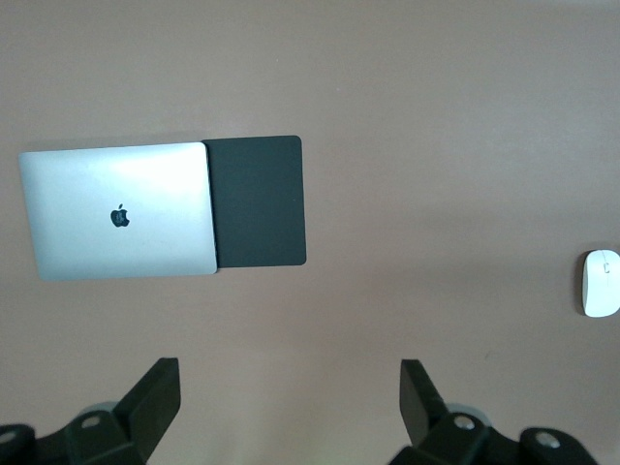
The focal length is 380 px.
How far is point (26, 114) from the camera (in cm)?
59.0
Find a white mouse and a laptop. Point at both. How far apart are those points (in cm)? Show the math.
White mouse: at (602, 266), depth ~ 58.5 cm
Laptop: at (117, 212), depth ~ 60.2 cm
Difference in the image plane ~ 77.4 cm
Depth difference = 60.2 - 58.5 = 1.7 cm
Distance = sqrt(difference in the image plane**2 + depth difference**2) = sqrt(77.4**2 + 1.7**2) = 77.4 cm
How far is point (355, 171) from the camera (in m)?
0.595
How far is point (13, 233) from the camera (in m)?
0.620
